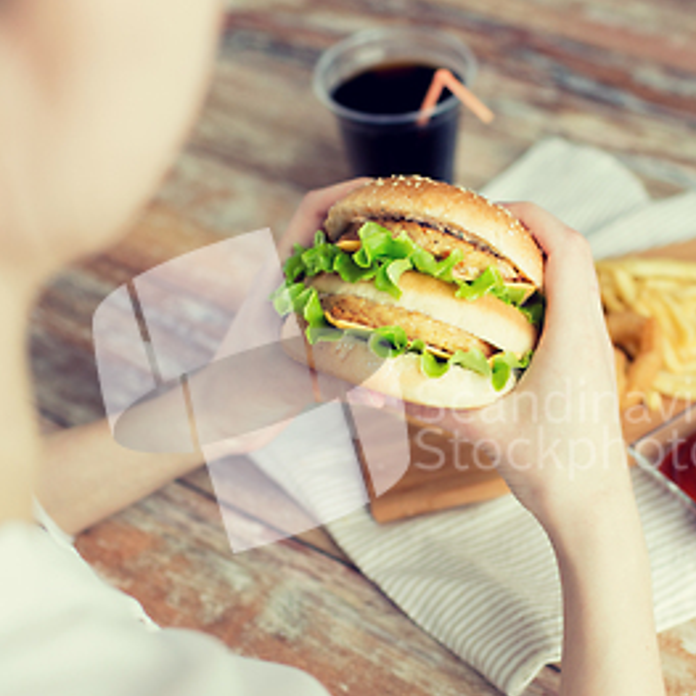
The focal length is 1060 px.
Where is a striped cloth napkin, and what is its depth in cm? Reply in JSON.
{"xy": [689, 570], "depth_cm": 49.7}
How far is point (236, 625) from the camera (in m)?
0.488
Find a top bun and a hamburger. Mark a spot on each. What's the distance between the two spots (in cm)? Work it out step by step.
Top bun: at (440, 215), depth ≈ 48.4 cm
Hamburger: at (416, 295), depth ≈ 47.5 cm
Gap across the image ≈ 3.9 cm
Depth gap = 48.4 - 47.5 = 0.9 cm
Total distance = √(gap across the image² + depth gap²) = √(3.9² + 0.9²) = 4.0 cm
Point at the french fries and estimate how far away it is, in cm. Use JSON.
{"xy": [681, 329], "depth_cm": 57.9}
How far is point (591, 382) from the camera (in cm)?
44.2
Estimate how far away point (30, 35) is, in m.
0.214
